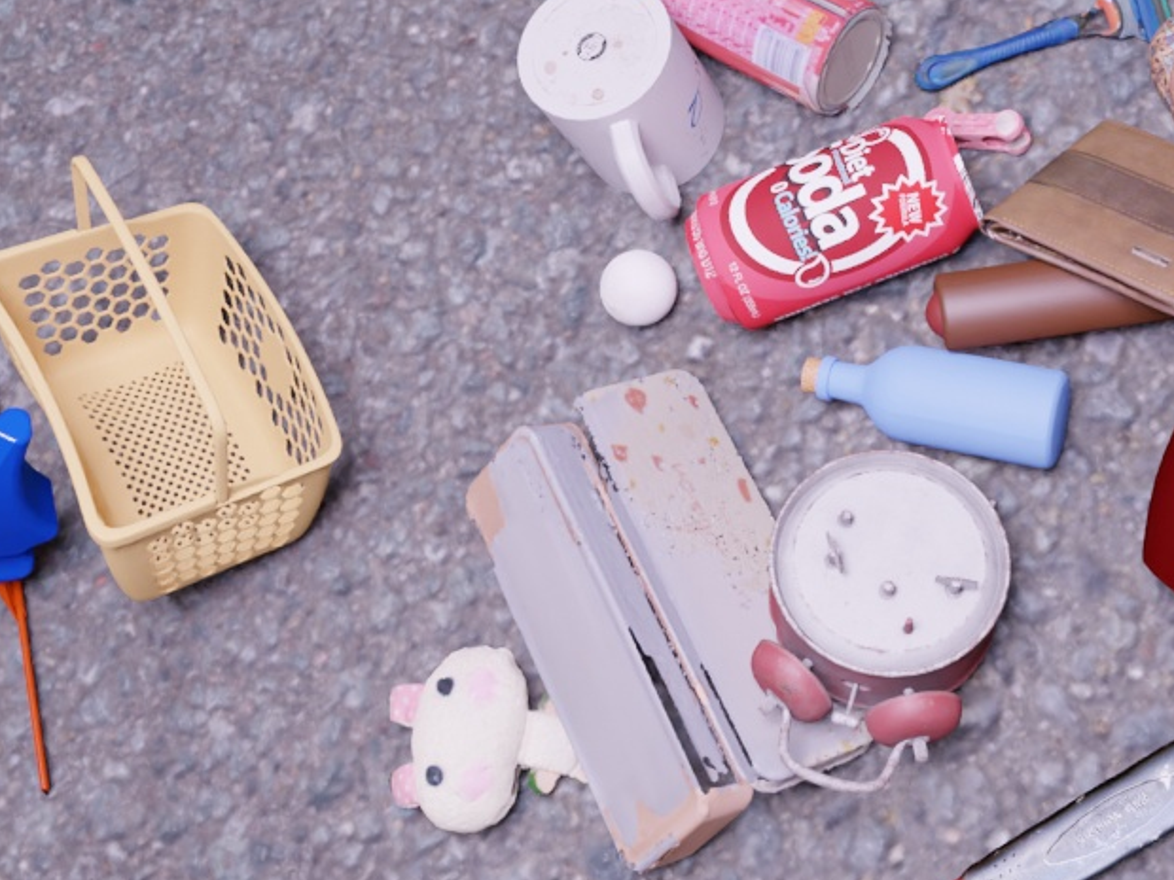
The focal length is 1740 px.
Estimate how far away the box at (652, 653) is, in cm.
85.0
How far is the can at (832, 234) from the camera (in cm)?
88.6
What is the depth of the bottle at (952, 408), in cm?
85.3
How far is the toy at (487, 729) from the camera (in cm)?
84.3
